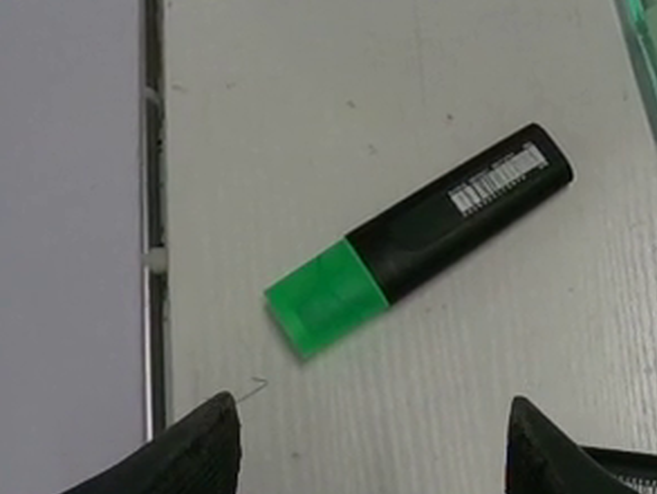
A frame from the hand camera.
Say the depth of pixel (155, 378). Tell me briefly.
Estimated at 298mm.
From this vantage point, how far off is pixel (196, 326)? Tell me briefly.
Roughly 299mm from the viewpoint.
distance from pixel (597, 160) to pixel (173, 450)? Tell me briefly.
209mm or so.
